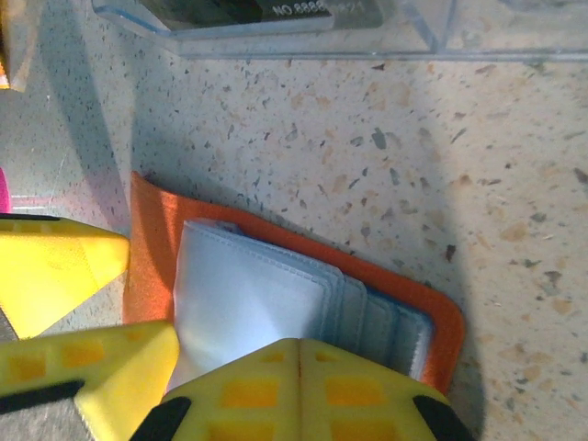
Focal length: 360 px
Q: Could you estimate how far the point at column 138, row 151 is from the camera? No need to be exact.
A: Around 16 centimetres.
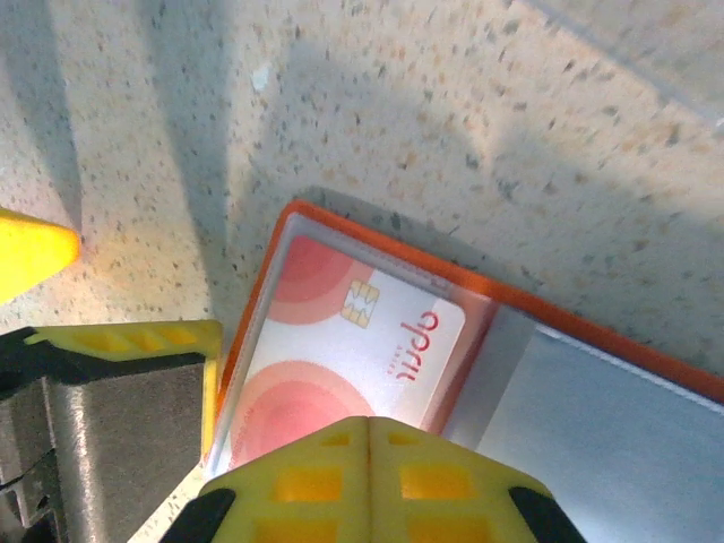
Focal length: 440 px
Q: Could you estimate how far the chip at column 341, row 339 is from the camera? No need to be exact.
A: Around 13 centimetres.
